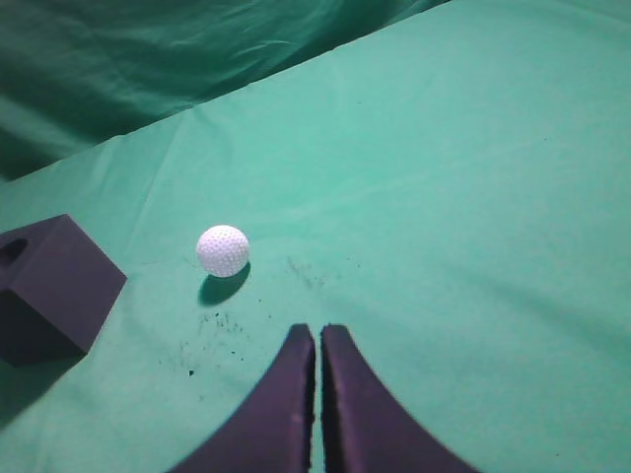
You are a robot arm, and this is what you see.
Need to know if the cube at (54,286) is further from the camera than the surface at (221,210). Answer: No
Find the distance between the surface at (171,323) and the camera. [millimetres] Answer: 361 millimetres
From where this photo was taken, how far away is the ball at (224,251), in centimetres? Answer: 35.0 centimetres
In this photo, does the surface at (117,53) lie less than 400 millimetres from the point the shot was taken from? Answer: No
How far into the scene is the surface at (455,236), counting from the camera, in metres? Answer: 0.306 metres
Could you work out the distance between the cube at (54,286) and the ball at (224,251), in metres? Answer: 0.131 metres
